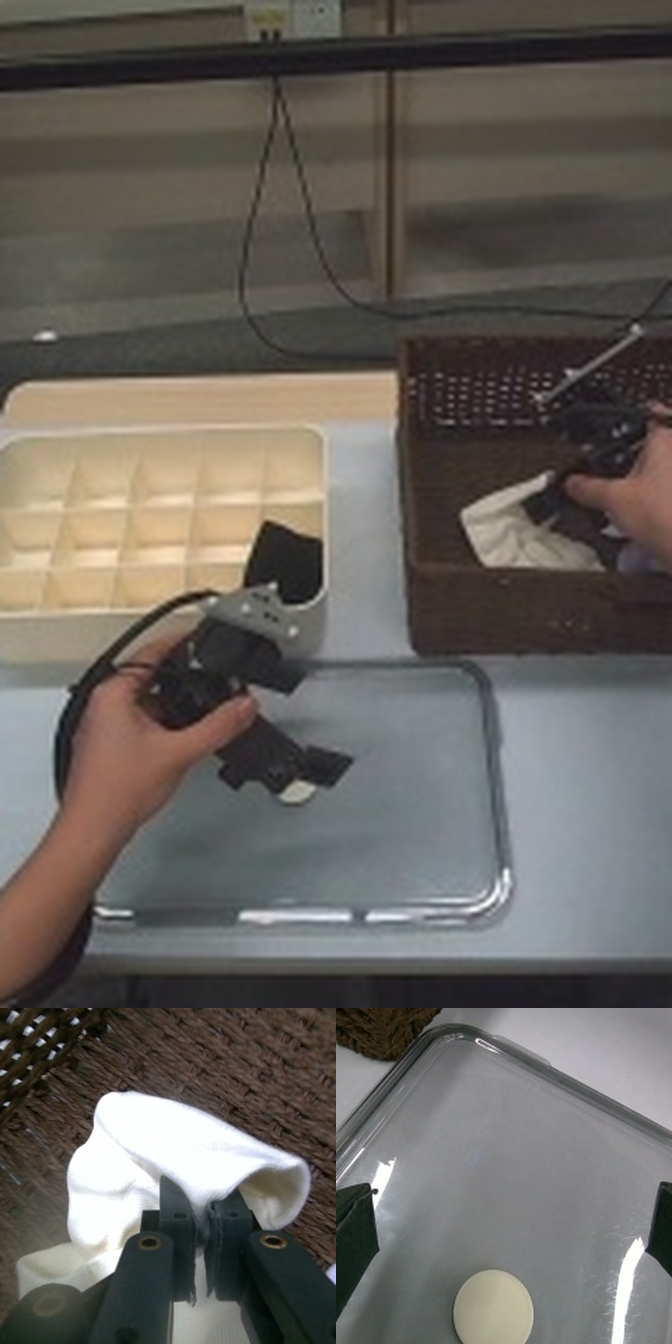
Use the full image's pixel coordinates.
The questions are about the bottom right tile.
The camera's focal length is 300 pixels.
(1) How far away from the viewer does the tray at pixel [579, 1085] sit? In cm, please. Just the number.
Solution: 20.5
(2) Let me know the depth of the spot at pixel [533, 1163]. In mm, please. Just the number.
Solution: 171
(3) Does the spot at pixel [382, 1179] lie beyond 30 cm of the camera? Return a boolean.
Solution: false
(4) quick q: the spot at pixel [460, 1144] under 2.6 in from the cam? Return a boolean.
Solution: false
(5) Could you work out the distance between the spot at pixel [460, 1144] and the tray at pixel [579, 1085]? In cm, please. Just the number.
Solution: 9.5
